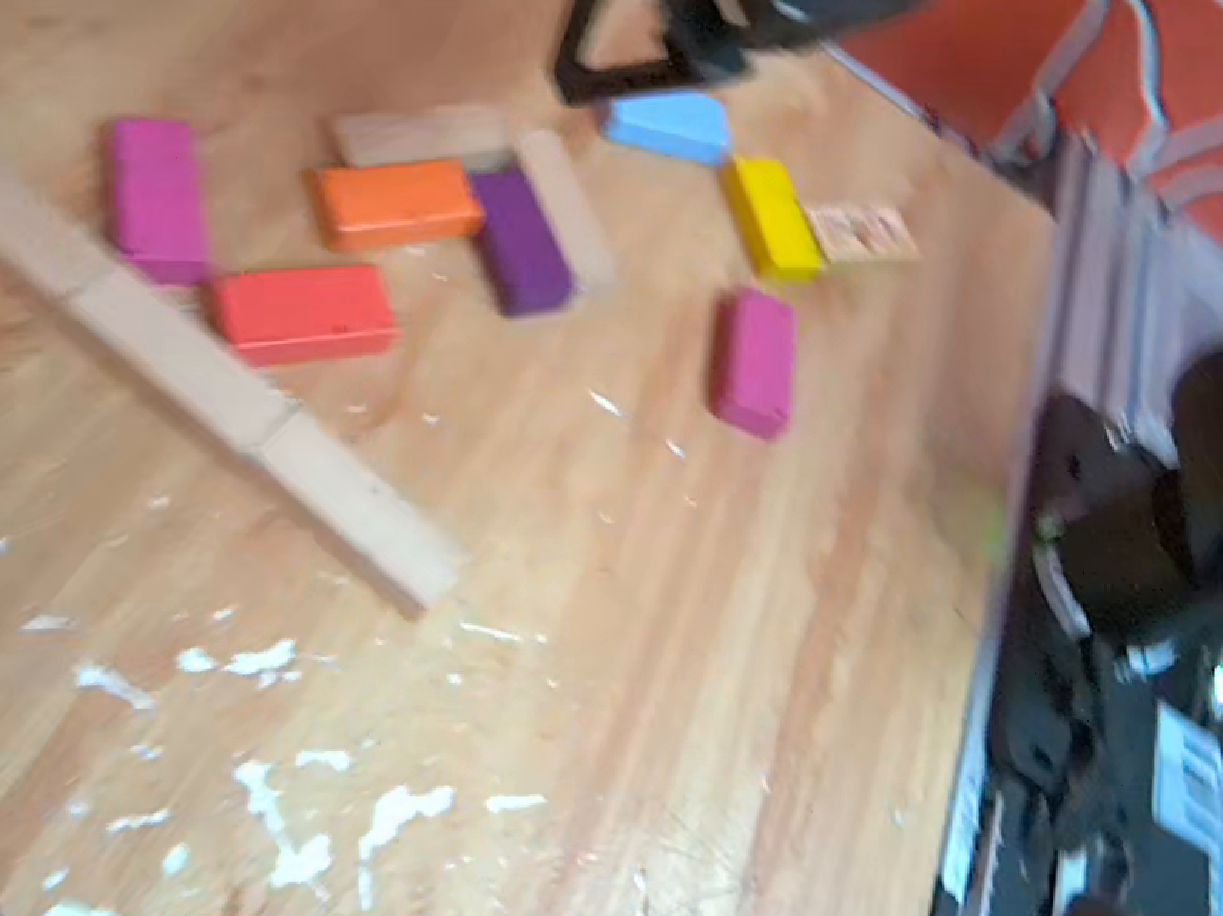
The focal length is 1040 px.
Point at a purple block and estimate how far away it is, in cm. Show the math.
Location: (526, 261)
Edge pixels: (489, 173), (545, 312)
Span in the image = √((545 − 489)² + (312 − 173)²) = 150 px
Real span ≈ 6.2 cm
Distance from the camera = focal length × real span / span in the image = 1040 × 6.2 / 150 = 43.0 cm
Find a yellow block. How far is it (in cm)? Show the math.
Location: (762, 196)
Edge pixels: (748, 156), (794, 279)
Span in the image = √((794 − 748)² + (279 − 156)²) = 131 px
Real span ≈ 6.4 cm
Distance from the camera = focal length × real span / span in the image = 1040 × 6.4 / 131 = 50.8 cm
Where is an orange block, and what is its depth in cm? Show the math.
Location: (403, 204)
Edge pixels: (323, 211), (473, 198)
Span in the image = √((473 − 323)² + (211 − 198)²) = 151 px
Real span ≈ 6.1 cm
Distance from the camera = focal length × real span / span in the image = 1040 × 6.1 / 151 = 42.0 cm
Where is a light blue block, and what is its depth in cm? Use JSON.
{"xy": [690, 133], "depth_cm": 50.3}
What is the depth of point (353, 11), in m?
0.474
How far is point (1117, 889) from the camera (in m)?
0.396
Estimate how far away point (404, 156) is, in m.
0.428
